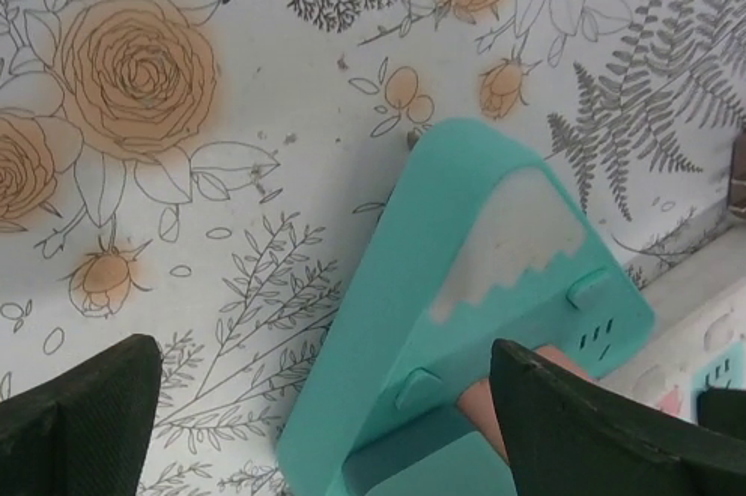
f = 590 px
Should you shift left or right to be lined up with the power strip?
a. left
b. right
b
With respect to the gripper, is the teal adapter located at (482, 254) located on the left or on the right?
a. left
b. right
b
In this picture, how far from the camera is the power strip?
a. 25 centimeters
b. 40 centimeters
a
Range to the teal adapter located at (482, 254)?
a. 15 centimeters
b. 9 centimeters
a
